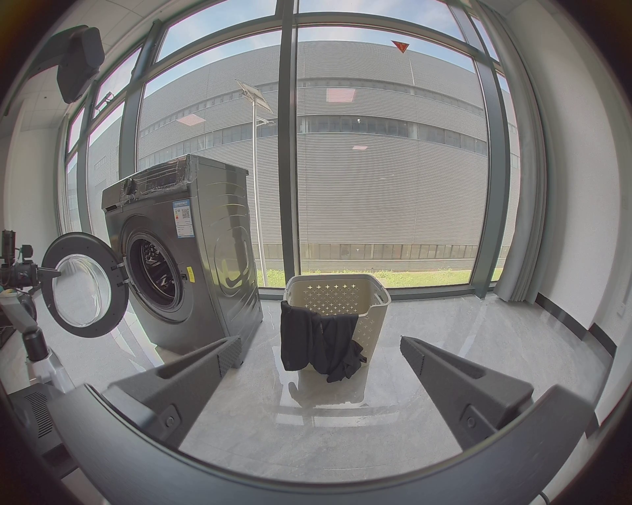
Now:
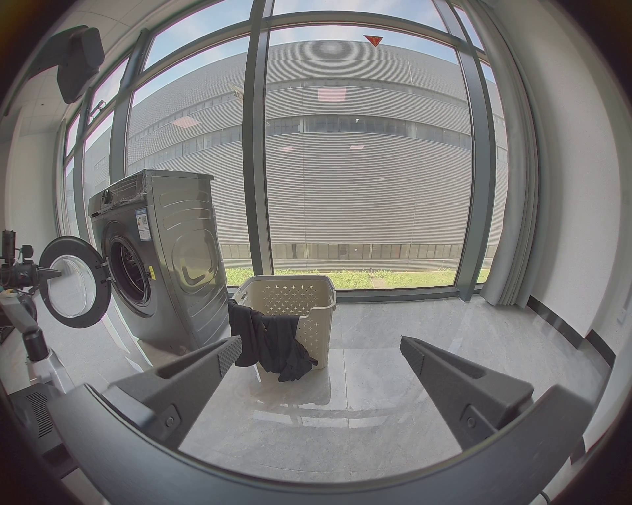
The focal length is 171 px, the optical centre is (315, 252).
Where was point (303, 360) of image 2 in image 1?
[357, 358]
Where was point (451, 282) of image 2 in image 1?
[466, 280]
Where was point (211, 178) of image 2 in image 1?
[246, 172]
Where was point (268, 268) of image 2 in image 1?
[297, 268]
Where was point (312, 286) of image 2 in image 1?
[354, 285]
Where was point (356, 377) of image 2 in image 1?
[399, 372]
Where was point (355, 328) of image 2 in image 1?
[388, 325]
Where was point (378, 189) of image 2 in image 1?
[406, 191]
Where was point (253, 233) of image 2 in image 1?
[287, 232]
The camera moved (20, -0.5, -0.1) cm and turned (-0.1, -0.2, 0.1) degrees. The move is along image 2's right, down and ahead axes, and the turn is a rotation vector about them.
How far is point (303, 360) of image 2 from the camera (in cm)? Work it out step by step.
Same point in image 1: (357, 358)
Lens distortion: too large to triangulate
Estimated depth ≈ 55.6 cm
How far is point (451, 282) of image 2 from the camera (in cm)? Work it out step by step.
Same point in image 1: (466, 280)
Lens distortion: too large to triangulate
Estimated depth ≈ 116.7 cm
